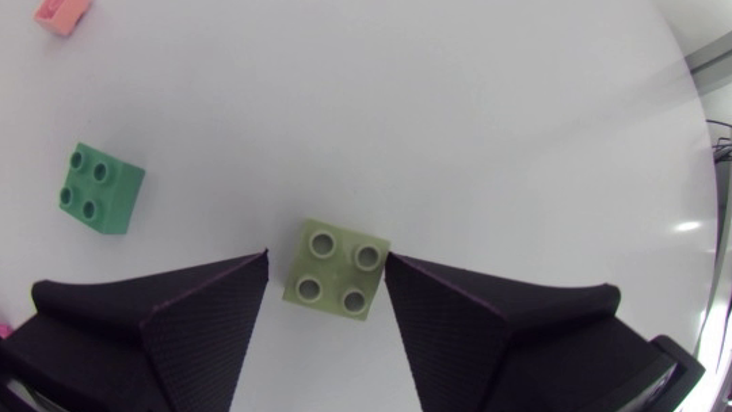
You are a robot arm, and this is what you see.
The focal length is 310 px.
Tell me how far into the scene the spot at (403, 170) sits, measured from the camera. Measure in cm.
roughly 13.2 centimetres

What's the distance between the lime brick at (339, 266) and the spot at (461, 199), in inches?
roughly 2.6 inches

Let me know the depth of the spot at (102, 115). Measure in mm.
roughly 105 millimetres

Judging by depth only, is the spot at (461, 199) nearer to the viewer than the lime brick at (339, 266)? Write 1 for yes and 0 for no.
0

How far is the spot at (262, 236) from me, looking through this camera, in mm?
roughly 119 millimetres

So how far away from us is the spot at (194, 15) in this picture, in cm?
roughly 11.6 centimetres

